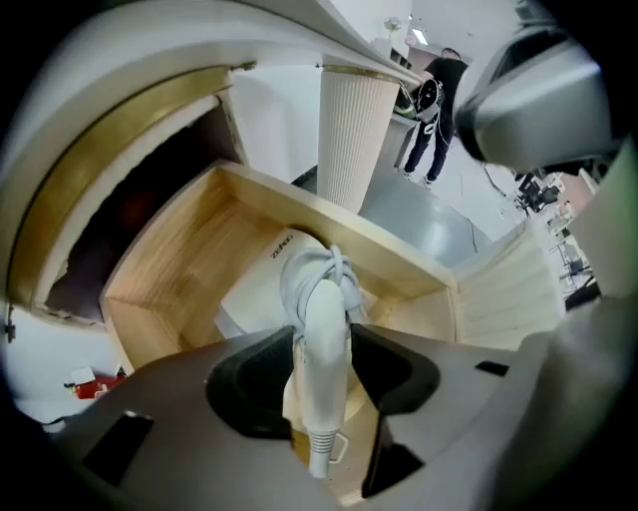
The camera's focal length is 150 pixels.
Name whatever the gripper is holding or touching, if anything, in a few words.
A white hair dryer with a cord
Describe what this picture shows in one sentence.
A gripper with black fingertips is at a white hair dryer with its cord wrapped around it, over an open wooden drawer containing a white box, while a person in dark clothes stands in the background.
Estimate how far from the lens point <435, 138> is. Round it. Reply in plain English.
Relative to the camera, point <435, 138> sits at a depth of 104 cm.
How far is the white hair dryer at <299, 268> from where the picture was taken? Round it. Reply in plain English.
The camera sees the white hair dryer at <299, 268> at a depth of 11 cm.
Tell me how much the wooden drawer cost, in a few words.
Can't tell from the photo
